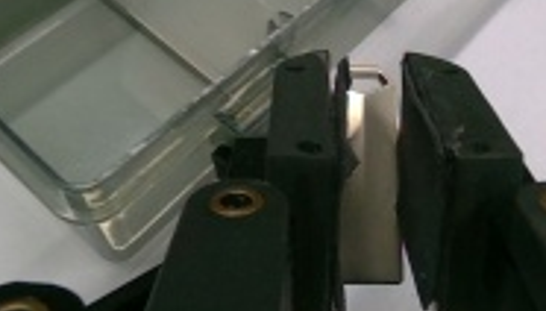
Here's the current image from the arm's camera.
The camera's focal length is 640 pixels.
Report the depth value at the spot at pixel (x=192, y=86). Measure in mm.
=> around 162 mm
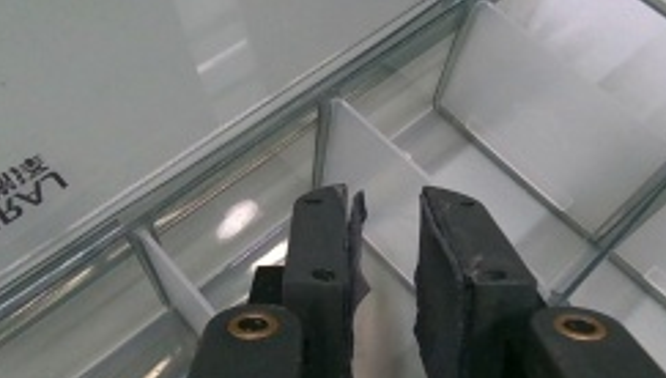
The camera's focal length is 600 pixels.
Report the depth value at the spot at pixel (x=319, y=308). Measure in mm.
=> around 79 mm
